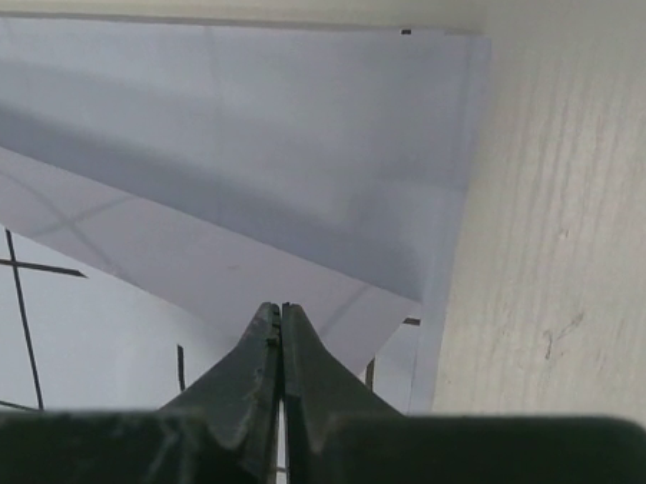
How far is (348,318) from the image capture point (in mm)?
201

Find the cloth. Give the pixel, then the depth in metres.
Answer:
(42,272), 0.245 metres

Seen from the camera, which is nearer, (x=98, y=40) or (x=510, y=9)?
(x=510, y=9)

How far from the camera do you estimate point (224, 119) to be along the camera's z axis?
200 mm

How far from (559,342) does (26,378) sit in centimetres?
24.4

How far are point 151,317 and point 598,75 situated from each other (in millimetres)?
188

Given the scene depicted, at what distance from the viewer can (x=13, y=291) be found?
252 millimetres

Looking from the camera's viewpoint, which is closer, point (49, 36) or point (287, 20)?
point (287, 20)

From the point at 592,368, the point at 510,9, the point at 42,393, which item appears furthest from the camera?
the point at 42,393

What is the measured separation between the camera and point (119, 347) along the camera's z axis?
0.813ft

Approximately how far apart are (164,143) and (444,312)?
0.12 meters

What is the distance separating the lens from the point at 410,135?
18.7 centimetres

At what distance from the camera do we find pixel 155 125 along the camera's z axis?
0.21 m

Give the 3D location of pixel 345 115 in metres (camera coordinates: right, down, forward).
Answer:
(0.007, -0.043, 0.189)

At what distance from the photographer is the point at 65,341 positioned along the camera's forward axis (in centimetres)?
25.4

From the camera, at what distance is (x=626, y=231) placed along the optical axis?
0.18 metres

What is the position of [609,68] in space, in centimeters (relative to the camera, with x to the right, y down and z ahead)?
(8.3, -5.1, 16.7)

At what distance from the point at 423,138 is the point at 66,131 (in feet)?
0.46
